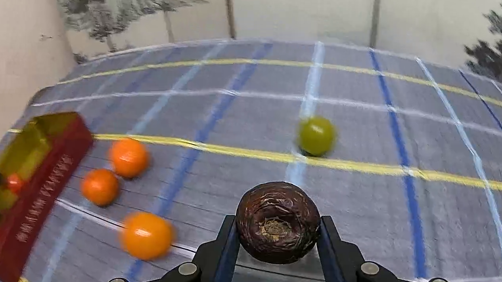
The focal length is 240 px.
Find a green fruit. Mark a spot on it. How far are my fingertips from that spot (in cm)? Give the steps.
Where the fingertips would meet: at (278, 227), depth: about 12.9 cm
Green fruit: at (317, 134), depth: about 21.0 cm
Ahead = object depth - fingertip depth = 21.0 - 12.9 = 8.1 cm
Right of the fingertips: about 3.5 cm
Down from the fingertips: about -5.9 cm
Straight-line distance = sqrt(ahead^2 + right^2 + down^2) = sqrt(8.1^2 + 3.5^2 + (-5.9)^2) = 10.6 cm
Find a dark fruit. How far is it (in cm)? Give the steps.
Position in the image: (278, 220)
Opposite edges: (236, 222), (319, 222)
Span in pixels = 319 - 236 = 83 px
True span: about 3.8 cm
Depth = focal length * true span / span in pixels = 240 * 3.8 / 83 = 11.0 cm
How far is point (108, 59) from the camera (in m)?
0.539
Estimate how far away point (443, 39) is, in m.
0.564
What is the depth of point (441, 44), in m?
0.579
